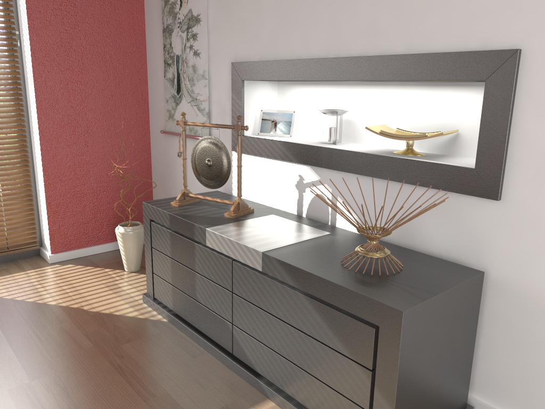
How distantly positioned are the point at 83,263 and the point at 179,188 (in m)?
0.85

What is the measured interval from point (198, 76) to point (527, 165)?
2.05 m

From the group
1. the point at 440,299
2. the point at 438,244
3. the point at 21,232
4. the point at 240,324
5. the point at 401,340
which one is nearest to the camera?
the point at 401,340

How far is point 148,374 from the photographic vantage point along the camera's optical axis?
6.82 feet

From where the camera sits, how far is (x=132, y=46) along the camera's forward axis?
343 cm

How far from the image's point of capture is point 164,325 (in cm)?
251

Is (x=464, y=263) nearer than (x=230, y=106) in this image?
Yes

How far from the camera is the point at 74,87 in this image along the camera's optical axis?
3227 mm

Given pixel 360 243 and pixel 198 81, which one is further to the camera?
pixel 198 81

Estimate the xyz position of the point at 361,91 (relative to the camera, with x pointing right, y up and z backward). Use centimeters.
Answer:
(45, 57, -237)

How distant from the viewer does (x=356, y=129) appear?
7.98ft

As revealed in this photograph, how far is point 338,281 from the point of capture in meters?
1.58

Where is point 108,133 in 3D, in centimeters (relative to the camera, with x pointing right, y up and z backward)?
(-120, 51, -344)

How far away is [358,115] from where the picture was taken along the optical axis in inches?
94.9

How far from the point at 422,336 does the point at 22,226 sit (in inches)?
116

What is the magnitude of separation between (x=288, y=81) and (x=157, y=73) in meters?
1.17

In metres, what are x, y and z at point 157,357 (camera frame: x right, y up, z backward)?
(-0.54, -0.72, -2.21)

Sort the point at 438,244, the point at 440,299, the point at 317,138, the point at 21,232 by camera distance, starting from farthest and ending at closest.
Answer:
the point at 21,232 > the point at 317,138 > the point at 438,244 > the point at 440,299

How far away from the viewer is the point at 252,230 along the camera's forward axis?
212 cm

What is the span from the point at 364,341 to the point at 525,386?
0.68m

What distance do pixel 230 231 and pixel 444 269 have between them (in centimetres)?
91

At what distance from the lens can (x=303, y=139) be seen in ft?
8.54

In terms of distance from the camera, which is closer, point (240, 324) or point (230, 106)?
point (240, 324)
